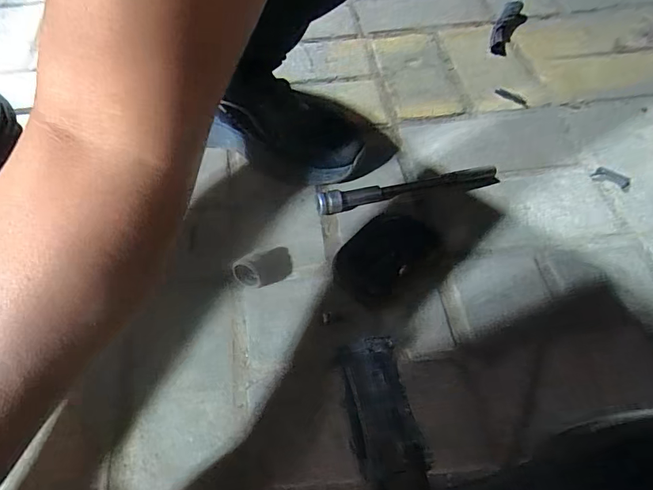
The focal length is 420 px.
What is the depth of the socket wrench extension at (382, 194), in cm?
46.3
